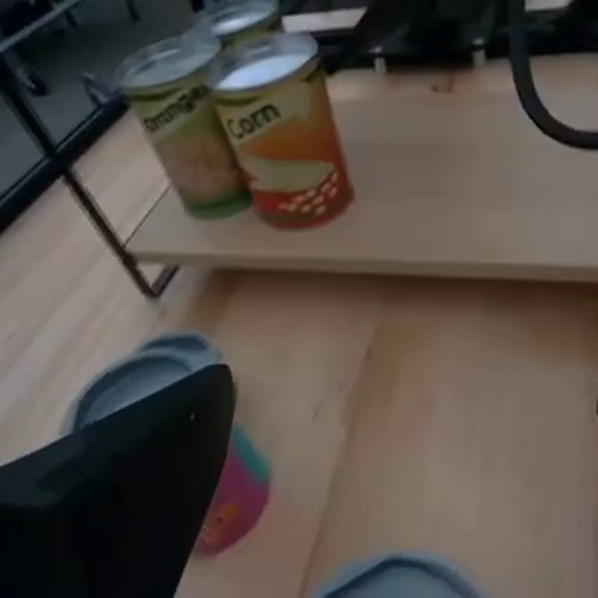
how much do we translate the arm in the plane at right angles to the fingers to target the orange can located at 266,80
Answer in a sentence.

The end effector points straight at the orange can located at 266,80 after shifting 7.0 centimetres left and 7.0 centimetres up.

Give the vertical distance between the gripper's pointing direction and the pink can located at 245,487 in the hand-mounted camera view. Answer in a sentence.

In tool coordinates, the vertical delta from the gripper's pointing axis to the pink can located at 245,487 is 11.1 centimetres down.

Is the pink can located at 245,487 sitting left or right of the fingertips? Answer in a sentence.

From the hand's current position, the pink can located at 245,487 is to the left.

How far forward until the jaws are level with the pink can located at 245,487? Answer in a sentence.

Counting only the direction the gripper points, the pink can located at 245,487 is ahead of the jaw tips by 11.1 centimetres.

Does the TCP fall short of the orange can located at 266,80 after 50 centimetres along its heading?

Nope

